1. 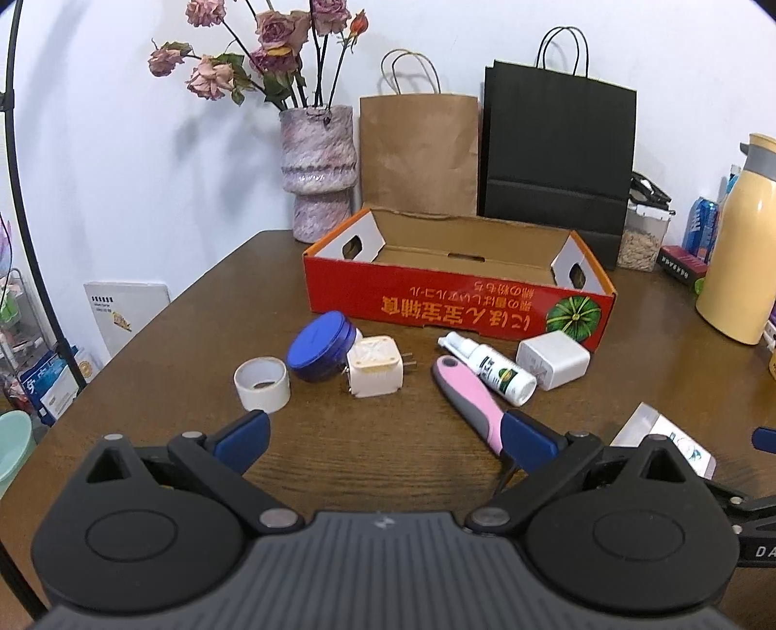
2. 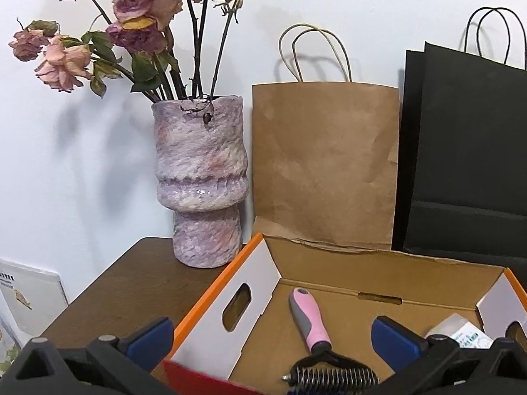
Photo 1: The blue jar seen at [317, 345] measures 6.3 cm across.
